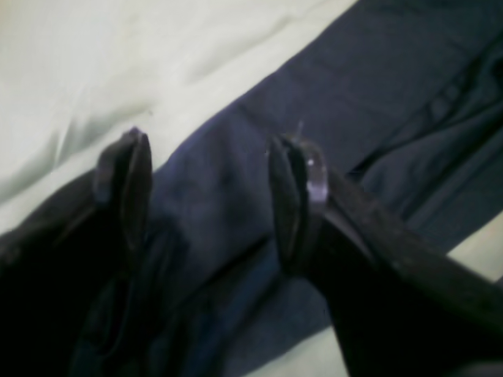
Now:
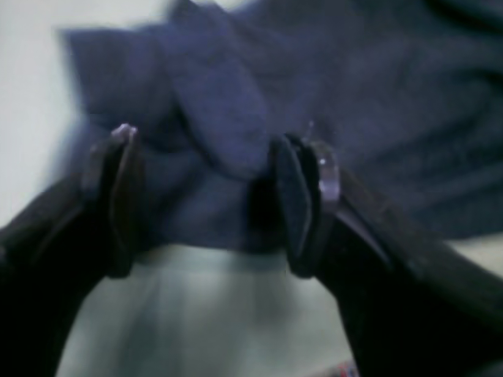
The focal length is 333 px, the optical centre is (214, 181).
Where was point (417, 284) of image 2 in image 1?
on the gripper
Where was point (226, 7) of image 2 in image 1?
hidden
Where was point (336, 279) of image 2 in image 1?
on the gripper
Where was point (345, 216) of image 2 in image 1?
on the gripper
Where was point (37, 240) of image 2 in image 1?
on the gripper
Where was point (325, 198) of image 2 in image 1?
on the gripper
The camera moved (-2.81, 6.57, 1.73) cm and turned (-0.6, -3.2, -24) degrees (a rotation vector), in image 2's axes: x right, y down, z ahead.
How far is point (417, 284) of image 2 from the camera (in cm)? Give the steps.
Match in image 1: it moves with the camera, so can't triangulate
Depth by eye ≈ 5.7 cm
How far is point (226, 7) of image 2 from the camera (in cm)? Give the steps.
Match in image 1: hidden, so can't triangulate
Depth by eye ≈ 18.0 cm
